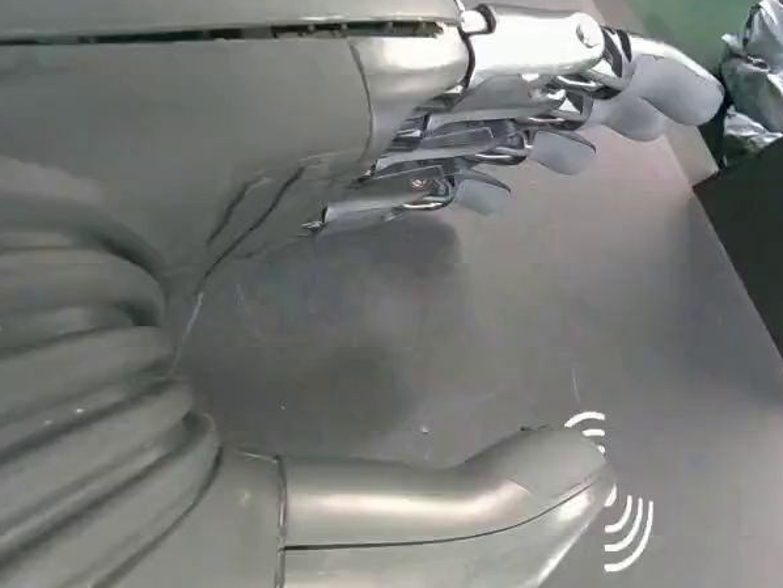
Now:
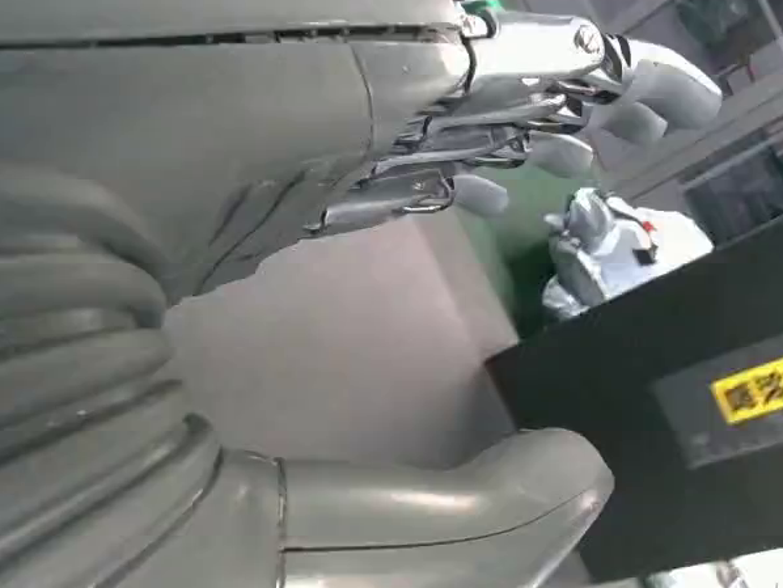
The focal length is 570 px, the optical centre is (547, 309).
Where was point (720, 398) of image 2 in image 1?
out of view
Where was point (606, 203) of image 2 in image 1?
out of view
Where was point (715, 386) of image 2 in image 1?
out of view
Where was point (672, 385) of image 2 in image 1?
out of view
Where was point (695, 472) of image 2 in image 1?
out of view
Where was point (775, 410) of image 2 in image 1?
out of view
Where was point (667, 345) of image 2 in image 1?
out of view
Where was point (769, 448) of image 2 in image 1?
out of view
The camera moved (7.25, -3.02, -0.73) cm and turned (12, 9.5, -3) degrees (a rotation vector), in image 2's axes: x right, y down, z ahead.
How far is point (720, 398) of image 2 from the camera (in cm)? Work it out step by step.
Match in image 1: out of view, so can't triangulate
Depth by eye ≈ 30.2 cm
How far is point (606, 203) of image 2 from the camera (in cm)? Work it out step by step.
Match in image 1: out of view, so can't triangulate
Depth by eye ≈ 52.3 cm
